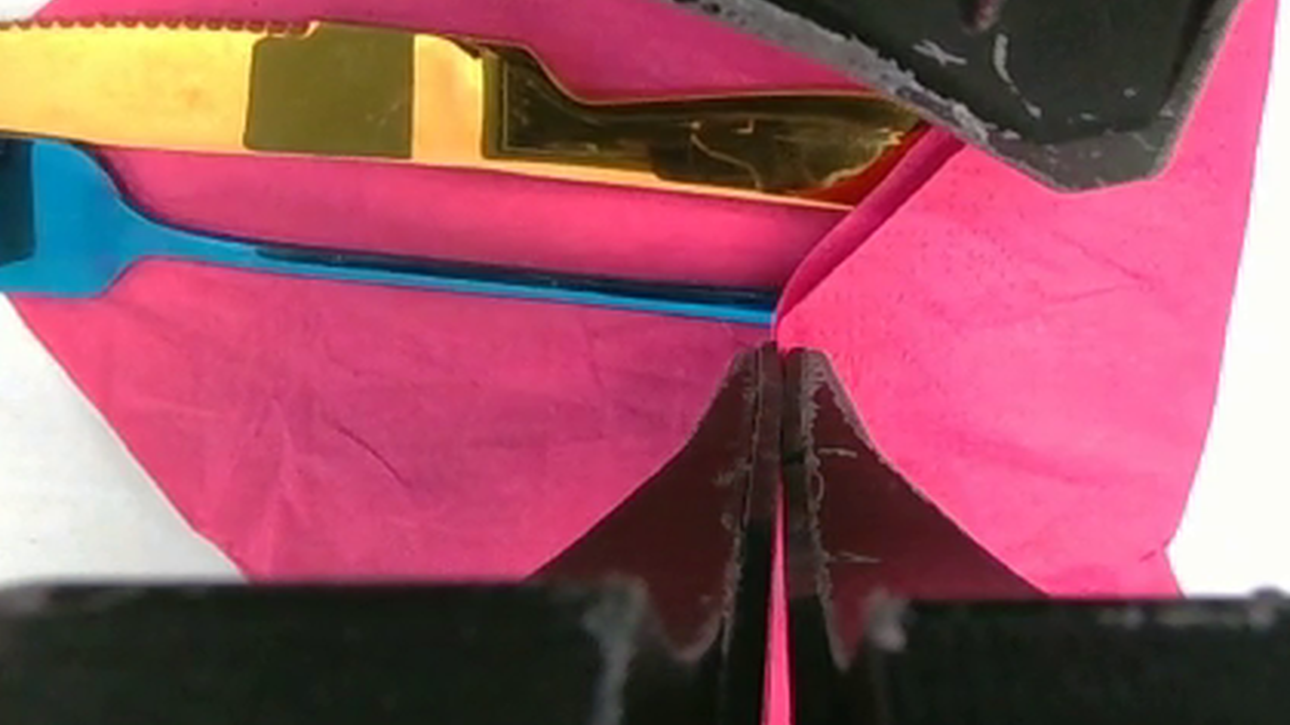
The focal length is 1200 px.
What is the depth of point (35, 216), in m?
0.173
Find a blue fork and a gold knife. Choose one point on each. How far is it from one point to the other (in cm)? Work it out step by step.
Blue fork: pixel (29, 216), depth ≈ 17.3 cm
Gold knife: pixel (330, 90), depth ≈ 17.0 cm
Offset in the image plane ≈ 4.9 cm
Depth offset = 17.3 − 17.0 = 0.3 cm
Distance = √(offset in the image plane² + depth offset²) = √(4.9² + 0.3²) = 4.9 cm
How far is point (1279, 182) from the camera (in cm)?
17.7
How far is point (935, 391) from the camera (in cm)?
18.0
